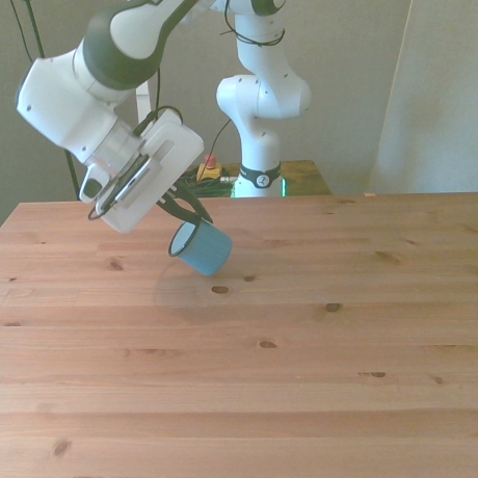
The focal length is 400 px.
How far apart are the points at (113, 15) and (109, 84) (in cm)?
8.2
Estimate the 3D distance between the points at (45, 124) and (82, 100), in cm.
6.0
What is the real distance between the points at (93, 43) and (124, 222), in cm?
27.1
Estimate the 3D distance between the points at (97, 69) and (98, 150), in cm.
11.0
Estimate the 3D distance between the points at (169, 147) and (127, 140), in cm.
6.5
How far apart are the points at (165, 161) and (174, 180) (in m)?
0.037
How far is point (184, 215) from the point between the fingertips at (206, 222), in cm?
4.5
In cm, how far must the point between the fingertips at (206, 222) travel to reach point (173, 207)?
6.9
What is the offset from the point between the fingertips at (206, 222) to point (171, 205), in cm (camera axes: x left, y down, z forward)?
5.6, -2.8, -3.5
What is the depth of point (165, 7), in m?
0.549
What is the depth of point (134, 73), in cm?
51.5
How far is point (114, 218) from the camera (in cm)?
65.0
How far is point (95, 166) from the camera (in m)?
0.586
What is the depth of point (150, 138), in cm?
59.6
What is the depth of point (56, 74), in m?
0.547
